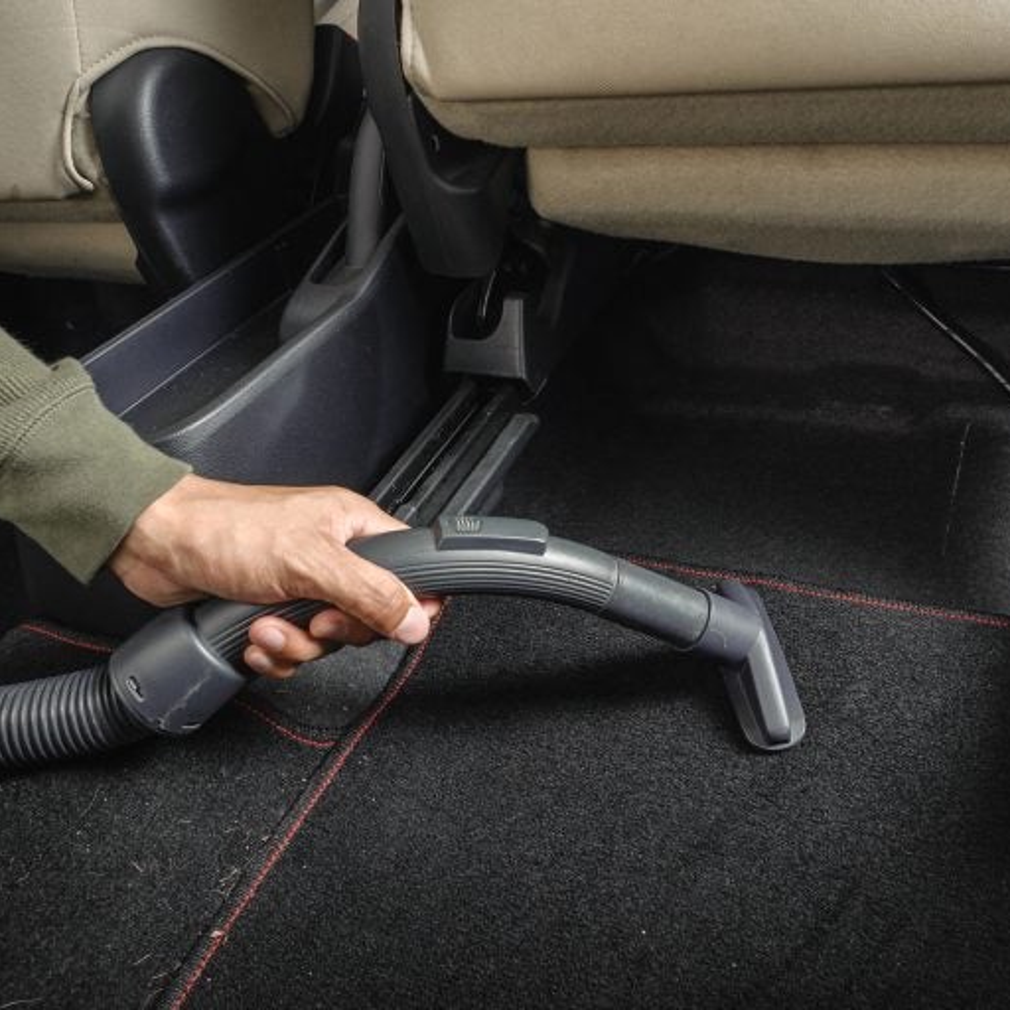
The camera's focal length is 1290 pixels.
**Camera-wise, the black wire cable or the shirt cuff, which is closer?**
The shirt cuff.

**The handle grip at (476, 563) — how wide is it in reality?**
37 millimeters.

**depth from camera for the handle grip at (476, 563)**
662 millimeters.

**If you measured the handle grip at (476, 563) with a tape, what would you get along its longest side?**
341 millimeters.

